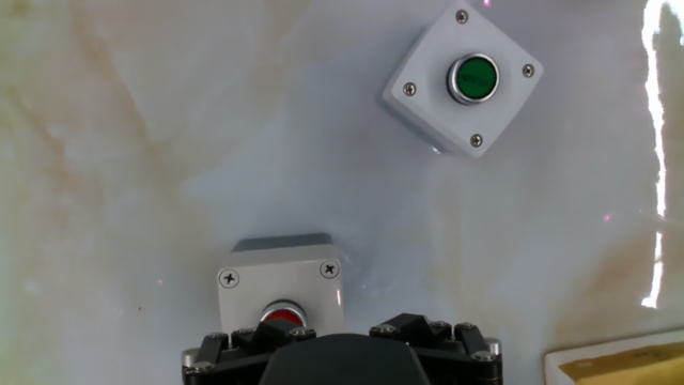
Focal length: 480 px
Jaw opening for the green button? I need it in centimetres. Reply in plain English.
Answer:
2.4 centimetres
